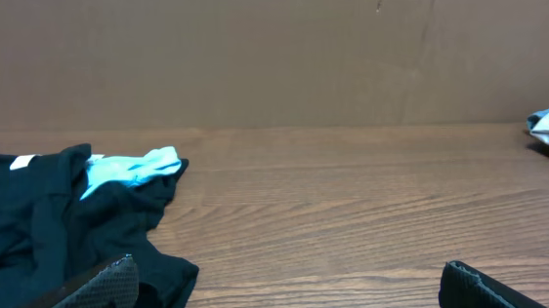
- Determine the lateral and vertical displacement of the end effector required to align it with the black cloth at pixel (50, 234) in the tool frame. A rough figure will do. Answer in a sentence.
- It's 0.21 metres left and 0.11 metres down in the gripper's frame.
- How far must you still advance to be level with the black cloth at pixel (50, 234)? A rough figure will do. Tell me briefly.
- About 0.15 metres, forward only.
